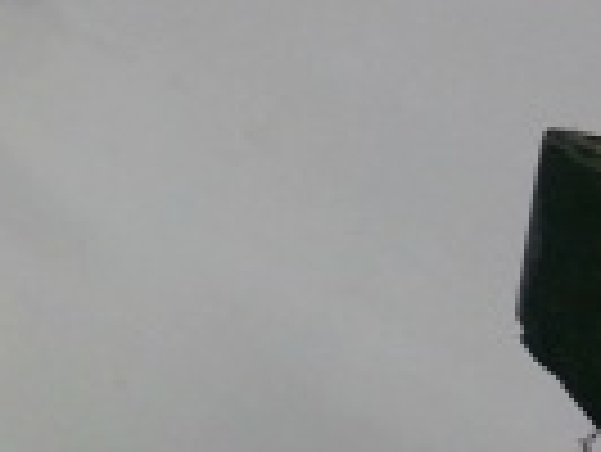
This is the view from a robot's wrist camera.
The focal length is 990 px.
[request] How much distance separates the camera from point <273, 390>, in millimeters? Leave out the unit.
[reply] 255
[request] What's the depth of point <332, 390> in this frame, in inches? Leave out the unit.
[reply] 10.1
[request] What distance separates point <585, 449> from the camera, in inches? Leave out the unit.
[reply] 10.0
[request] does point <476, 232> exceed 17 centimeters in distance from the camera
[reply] Yep
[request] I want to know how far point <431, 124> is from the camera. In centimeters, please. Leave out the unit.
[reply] 32.3
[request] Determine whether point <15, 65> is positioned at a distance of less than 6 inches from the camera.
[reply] Nope
